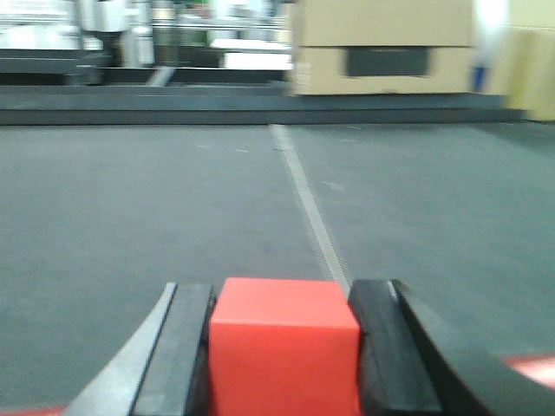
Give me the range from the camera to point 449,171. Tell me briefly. 86.1 centimeters.
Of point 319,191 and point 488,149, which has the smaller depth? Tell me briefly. The nearer one is point 319,191.
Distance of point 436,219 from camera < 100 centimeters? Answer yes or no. yes
